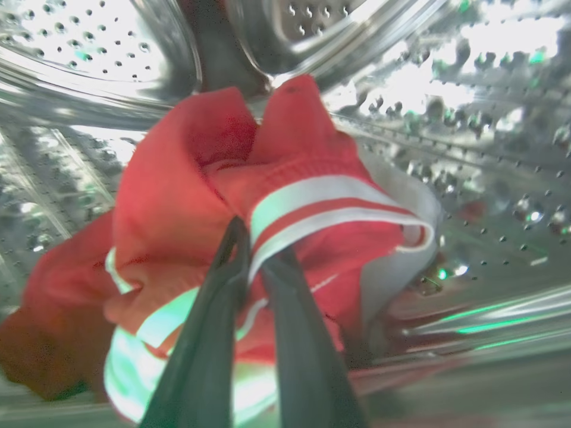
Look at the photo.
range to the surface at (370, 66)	28.4cm.
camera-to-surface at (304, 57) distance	29.3cm.
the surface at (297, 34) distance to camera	27.2cm.
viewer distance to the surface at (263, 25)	26.2cm.
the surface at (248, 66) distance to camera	29.3cm.
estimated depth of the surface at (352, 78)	29.4cm.
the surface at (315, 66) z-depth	29.9cm.
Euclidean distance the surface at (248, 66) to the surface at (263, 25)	4.2cm.
